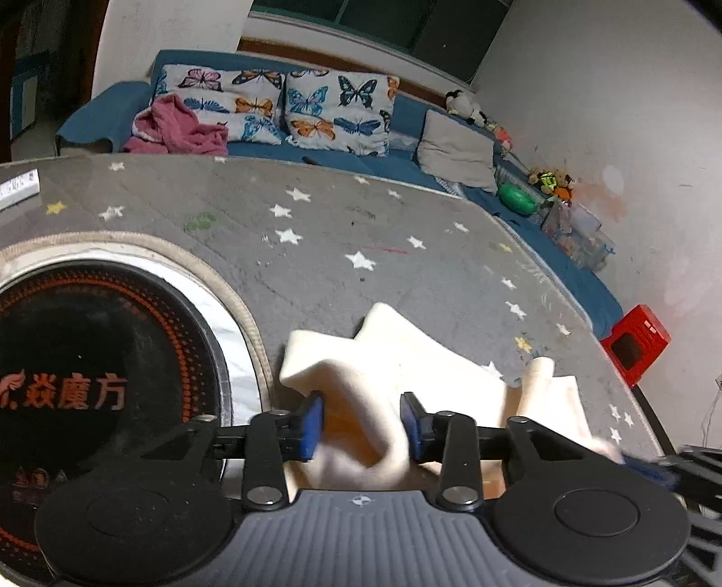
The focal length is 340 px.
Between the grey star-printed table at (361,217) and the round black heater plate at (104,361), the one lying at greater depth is the grey star-printed table.
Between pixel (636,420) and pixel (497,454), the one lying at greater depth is pixel (636,420).
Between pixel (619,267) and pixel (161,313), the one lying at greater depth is pixel (619,267).
